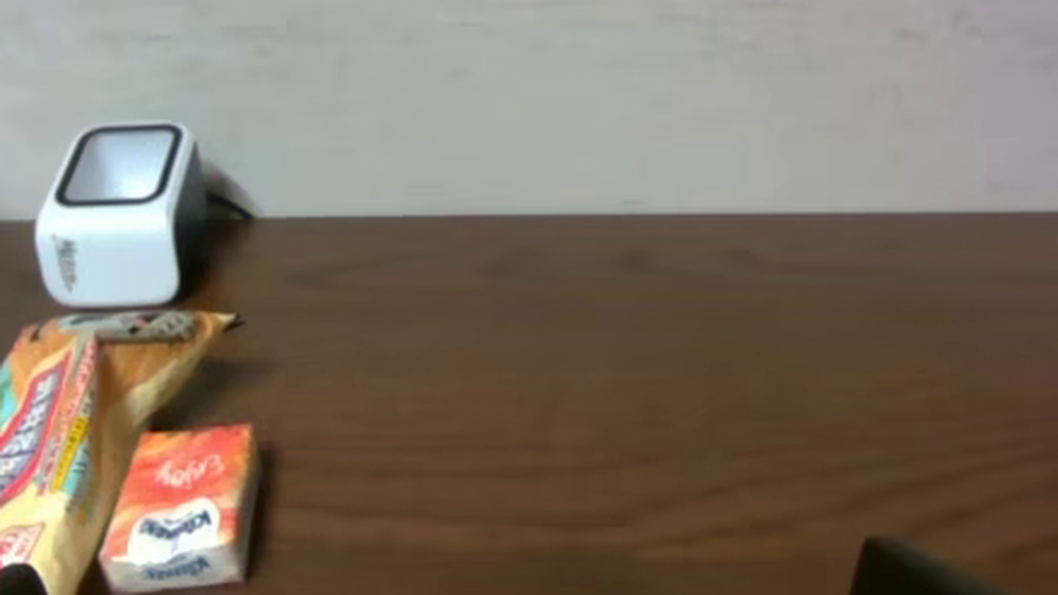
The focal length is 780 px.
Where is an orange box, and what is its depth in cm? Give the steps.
Location: (177, 545)
Opposite edges: (116, 508), (251, 508)
Size in the image = 251 − 116 = 135 px
Physical size ≈ 5.3 cm
Distance = focal length × physical size / size in the image = 780 × 5.3 / 135 = 30.6 cm
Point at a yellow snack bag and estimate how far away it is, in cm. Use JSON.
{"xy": [10, 502], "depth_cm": 29.6}
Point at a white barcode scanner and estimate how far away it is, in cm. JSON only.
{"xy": [121, 213], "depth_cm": 48.1}
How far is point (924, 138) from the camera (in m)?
0.561
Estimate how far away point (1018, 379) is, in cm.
40.1
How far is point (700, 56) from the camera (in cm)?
54.2
